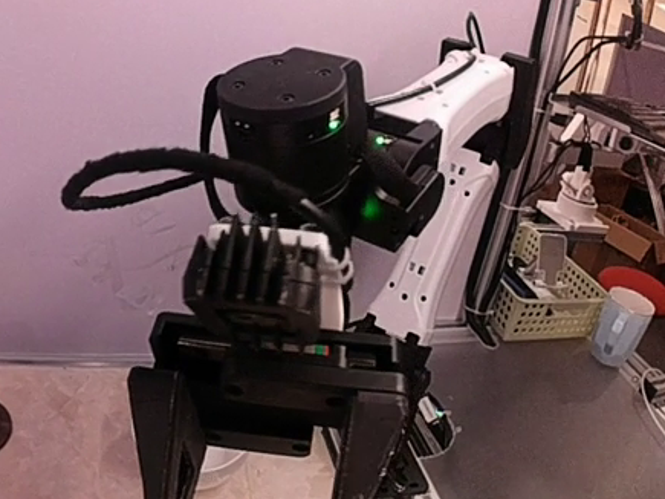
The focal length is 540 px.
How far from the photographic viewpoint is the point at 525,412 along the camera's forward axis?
665 millimetres

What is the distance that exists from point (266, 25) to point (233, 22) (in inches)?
1.48

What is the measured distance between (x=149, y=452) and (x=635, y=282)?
7.103 feet

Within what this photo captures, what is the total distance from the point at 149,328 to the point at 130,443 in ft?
0.68

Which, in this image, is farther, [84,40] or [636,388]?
[636,388]

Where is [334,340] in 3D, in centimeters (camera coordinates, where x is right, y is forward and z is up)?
(0.1, 20.2, -3.4)

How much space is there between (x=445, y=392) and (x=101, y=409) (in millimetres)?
428

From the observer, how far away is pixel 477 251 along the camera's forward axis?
79.3cm

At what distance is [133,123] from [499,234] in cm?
52.0

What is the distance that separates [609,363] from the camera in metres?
0.78

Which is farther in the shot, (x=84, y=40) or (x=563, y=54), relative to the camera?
(x=563, y=54)

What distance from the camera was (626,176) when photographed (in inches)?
136.84

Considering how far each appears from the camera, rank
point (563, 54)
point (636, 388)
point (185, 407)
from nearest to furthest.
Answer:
point (185, 407)
point (563, 54)
point (636, 388)

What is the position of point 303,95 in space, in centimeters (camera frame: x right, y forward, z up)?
(-1.1, 21.2, 6.2)

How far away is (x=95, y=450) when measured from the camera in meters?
0.49

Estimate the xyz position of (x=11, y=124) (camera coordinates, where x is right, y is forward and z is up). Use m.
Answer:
(-0.359, 0.522, 0.142)

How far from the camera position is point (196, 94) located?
1.882 ft

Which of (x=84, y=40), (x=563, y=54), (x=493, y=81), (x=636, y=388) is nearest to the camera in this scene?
(x=493, y=81)

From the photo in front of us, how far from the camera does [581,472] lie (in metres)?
0.57

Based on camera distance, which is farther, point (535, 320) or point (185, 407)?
point (535, 320)

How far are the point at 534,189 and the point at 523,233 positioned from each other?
267 mm

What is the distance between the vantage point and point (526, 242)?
0.97 metres

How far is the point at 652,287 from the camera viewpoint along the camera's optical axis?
1.90 metres
